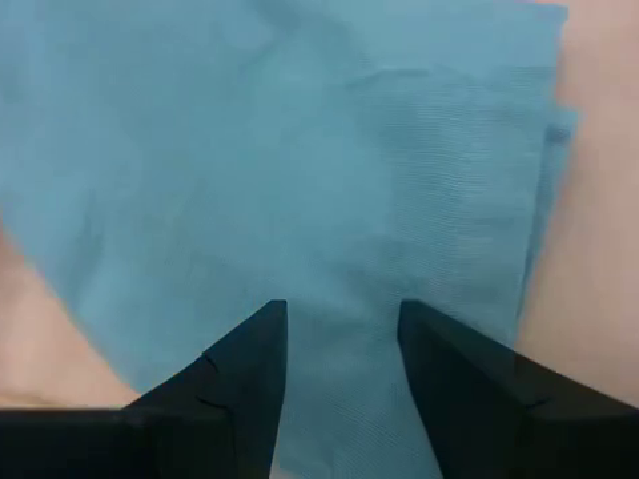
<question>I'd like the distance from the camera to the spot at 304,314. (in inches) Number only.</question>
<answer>5.1</answer>
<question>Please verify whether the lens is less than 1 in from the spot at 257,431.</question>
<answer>nope</answer>
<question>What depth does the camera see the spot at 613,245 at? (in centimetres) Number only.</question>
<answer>10.2</answer>
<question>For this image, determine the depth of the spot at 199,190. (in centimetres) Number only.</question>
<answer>16.1</answer>
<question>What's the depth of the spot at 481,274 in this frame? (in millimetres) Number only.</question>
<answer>114</answer>
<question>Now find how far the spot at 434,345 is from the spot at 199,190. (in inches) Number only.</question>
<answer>4.3</answer>
